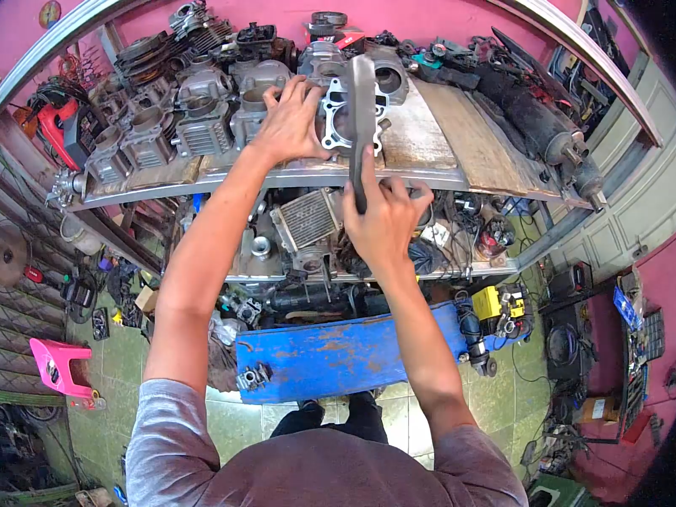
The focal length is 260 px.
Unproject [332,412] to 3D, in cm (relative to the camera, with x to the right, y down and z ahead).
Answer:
(-0.9, 81.8, 117.0)

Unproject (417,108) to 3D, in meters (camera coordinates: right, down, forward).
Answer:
(0.198, -0.342, 0.534)

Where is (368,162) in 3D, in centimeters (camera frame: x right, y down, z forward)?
(4.0, -11.2, 31.0)

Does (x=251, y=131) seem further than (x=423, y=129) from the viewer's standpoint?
No

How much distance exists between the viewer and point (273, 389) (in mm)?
797

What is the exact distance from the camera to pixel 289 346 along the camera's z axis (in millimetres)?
865

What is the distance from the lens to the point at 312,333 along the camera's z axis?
2.938ft

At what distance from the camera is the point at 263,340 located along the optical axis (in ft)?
2.841

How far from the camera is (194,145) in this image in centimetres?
40.3

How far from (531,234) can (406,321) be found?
6.581 feet

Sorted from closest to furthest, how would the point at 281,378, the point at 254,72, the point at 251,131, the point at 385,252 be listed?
1. the point at 385,252
2. the point at 251,131
3. the point at 254,72
4. the point at 281,378

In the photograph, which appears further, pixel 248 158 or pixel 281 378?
pixel 281 378

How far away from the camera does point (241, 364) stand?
830mm

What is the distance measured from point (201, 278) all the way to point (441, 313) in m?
0.914

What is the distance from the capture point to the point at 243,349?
0.850 metres

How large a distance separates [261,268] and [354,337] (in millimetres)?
431

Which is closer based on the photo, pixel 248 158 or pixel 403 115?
pixel 248 158

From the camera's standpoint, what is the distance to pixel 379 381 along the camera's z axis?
33.85 inches

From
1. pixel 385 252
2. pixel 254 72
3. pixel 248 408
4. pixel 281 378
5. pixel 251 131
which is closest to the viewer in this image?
pixel 385 252

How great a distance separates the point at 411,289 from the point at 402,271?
0.027m

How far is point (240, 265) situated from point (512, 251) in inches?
71.13

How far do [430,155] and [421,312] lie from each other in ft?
0.986

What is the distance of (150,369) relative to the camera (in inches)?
7.94
